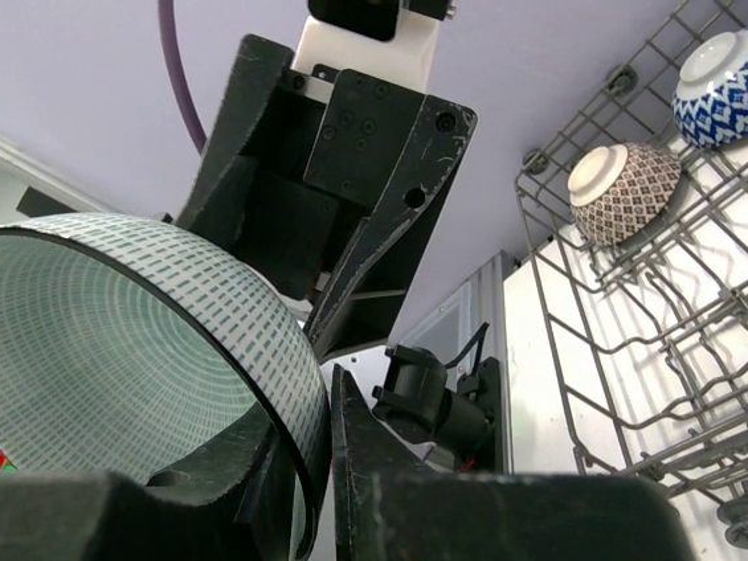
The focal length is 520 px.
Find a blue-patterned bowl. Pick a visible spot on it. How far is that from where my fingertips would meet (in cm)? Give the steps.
Where the fingertips would meet: pixel (316, 379), depth ≈ 14.9 cm
Blue-patterned bowl: pixel (711, 95), depth ≈ 46.4 cm
Ahead = object depth - fingertip depth = 46.4 - 14.9 = 31.5 cm
Right of the fingertips ≈ 34.4 cm
Down from the fingertips ≈ -21.6 cm
Total distance = √(ahead² + right² + down²) = √(31.5² + 34.4² + (-21.6)²) = 51.4 cm
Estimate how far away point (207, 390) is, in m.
0.176
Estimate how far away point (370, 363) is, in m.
0.560
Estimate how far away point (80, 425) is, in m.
0.168
